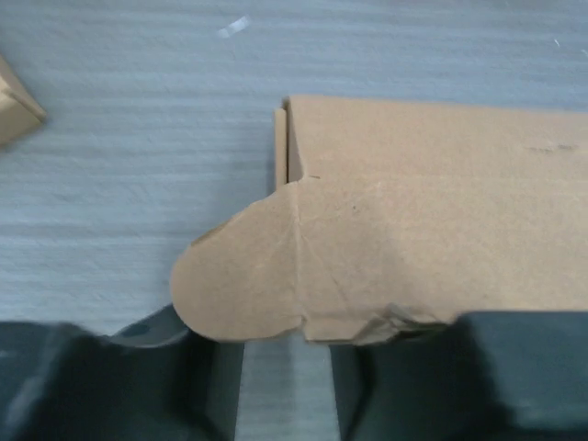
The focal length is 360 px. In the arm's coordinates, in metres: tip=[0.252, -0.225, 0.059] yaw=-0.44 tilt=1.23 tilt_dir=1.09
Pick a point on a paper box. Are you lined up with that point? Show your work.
Paper box: at (319, 256)
Going straight down, the gripper lands at: (286, 266)
Error right in the picture ≈ 0.000 m
Error up in the picture ≈ -0.016 m, ignoring height (the point only appears above the landing spot because of the viewpoint)
Picture right, in the arm's axes = (cos(yaw), sin(yaw)) = (cos(-0.44), sin(-0.44)) = (0.905, -0.426)
Picture up, in the arm's axes = (-sin(yaw), cos(yaw)) = (0.426, 0.905)
Move = error right * picture right + error up * picture up = 0.000 * (0.905, -0.426) + (-0.016) * (0.426, 0.905) = (-0.007, -0.014) m
Target = tip + move = (0.252, -0.225) + (-0.007, -0.014) = (0.245, -0.239) m
Distance to move = sqrt((-0.007)^2 + (-0.014)^2) = 0.016 m
Lined up (within 0.02 m)? 0.016 < 0.02, so yes
